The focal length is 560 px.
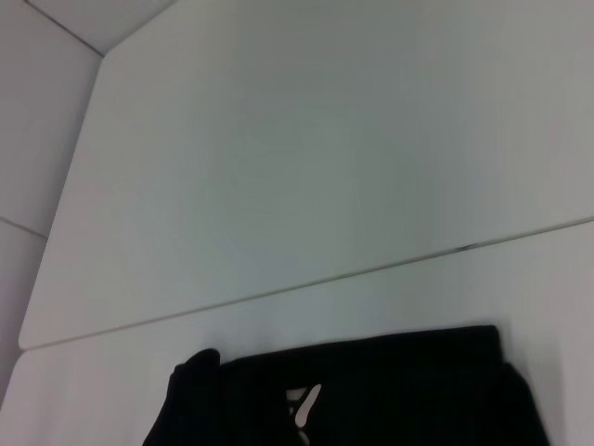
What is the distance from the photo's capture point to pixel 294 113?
0.638m

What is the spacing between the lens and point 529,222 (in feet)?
1.323

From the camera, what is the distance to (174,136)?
80.1 centimetres

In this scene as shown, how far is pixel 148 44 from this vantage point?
99.8cm

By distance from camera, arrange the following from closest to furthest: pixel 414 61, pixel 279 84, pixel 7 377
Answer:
pixel 414 61
pixel 279 84
pixel 7 377

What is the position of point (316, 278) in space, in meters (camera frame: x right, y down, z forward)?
(0.012, 0.049, 0.511)

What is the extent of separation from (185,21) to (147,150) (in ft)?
0.830

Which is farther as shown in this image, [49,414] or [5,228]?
[5,228]

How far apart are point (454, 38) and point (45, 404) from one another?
64.3cm

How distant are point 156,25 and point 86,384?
64.0 centimetres

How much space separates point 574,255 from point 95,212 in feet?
2.271

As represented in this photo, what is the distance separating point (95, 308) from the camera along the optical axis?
2.421ft

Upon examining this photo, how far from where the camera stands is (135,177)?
82.2cm

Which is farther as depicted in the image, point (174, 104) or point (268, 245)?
point (174, 104)

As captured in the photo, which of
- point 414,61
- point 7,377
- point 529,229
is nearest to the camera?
point 529,229

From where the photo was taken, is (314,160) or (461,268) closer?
(461,268)

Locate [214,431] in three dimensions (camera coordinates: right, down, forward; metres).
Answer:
(-0.073, 0.171, 0.467)

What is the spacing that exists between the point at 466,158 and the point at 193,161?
0.393m

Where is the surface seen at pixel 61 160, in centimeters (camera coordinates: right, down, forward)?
(-42.7, -11.4, 100.3)

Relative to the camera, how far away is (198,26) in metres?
0.901

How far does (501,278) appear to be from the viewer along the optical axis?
39.8cm

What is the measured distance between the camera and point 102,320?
71.5 centimetres

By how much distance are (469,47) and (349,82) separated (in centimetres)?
13.4
